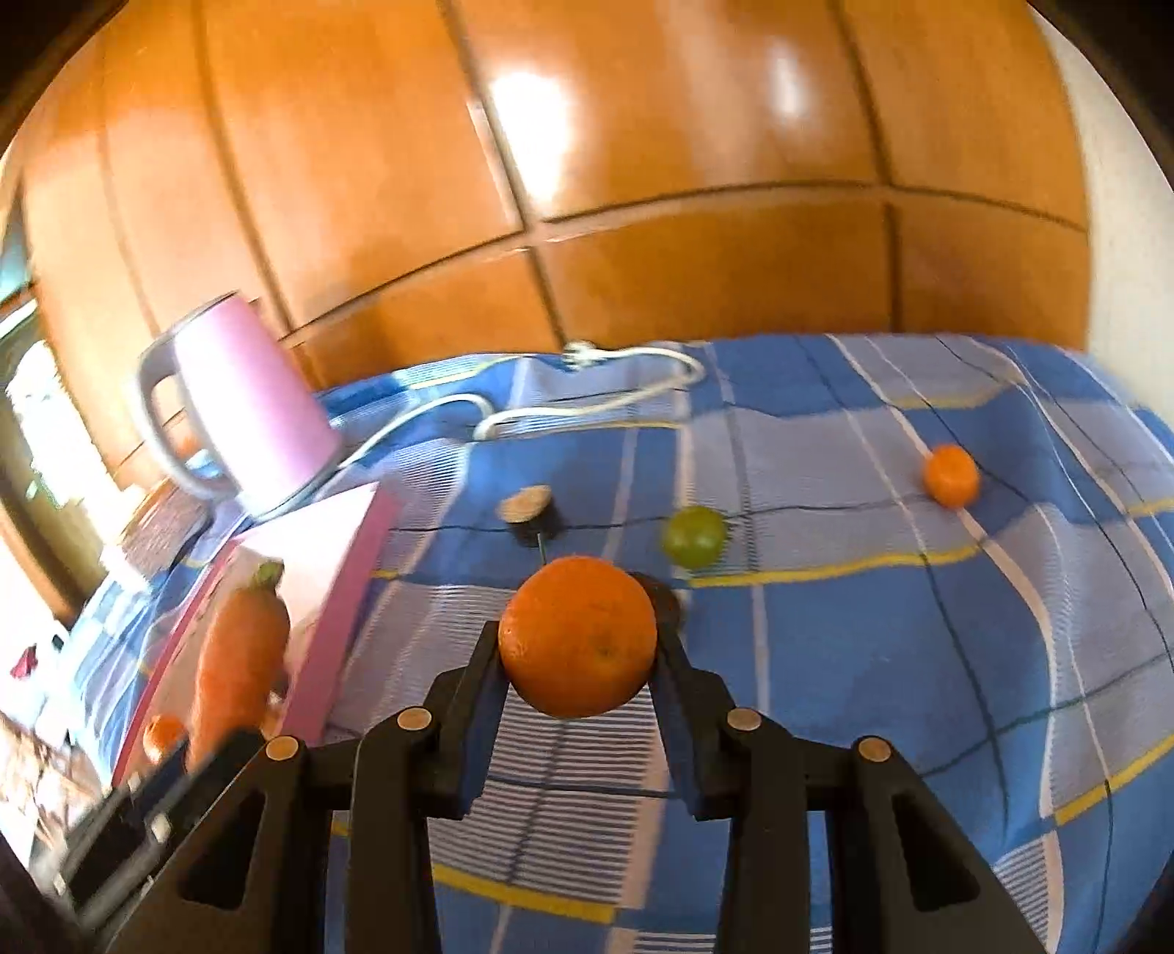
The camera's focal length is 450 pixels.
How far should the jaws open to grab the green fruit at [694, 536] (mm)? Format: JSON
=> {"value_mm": 34}
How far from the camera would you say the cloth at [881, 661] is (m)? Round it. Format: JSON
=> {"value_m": 0.15}
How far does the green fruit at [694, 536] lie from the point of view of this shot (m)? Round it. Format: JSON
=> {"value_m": 0.21}
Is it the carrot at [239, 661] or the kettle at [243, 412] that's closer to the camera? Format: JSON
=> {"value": "carrot"}
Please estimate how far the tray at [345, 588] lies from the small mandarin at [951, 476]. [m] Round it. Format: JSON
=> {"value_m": 0.36}
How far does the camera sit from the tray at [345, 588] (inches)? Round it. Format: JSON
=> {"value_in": 10}
